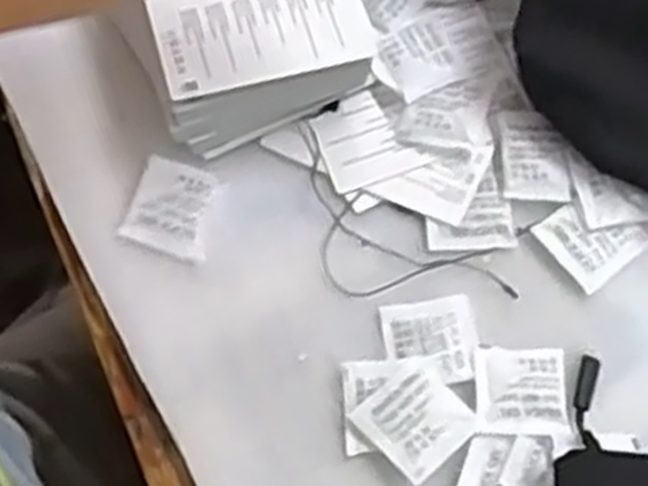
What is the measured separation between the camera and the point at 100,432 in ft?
1.780

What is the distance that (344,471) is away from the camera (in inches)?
16.94

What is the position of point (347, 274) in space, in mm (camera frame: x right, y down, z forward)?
(11, 14, 467)

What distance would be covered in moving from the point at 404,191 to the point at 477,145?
0.041 m

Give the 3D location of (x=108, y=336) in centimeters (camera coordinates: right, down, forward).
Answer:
(-9.3, 4.1, 46.0)

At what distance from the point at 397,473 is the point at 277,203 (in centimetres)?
13.4

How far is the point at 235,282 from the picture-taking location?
0.464 m

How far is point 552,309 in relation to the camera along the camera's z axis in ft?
1.515

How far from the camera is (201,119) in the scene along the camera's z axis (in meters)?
0.462

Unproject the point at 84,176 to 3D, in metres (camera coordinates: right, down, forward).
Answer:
(-0.105, -0.029, 0.472)

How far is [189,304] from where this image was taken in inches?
18.15

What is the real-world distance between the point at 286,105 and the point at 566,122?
4.99 inches

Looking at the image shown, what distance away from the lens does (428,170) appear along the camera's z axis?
0.483m

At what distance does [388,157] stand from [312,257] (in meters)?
0.060

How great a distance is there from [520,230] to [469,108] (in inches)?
2.48

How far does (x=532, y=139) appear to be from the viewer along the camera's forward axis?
484 mm

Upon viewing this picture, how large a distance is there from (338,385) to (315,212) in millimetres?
82

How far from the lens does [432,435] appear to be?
42.9 centimetres
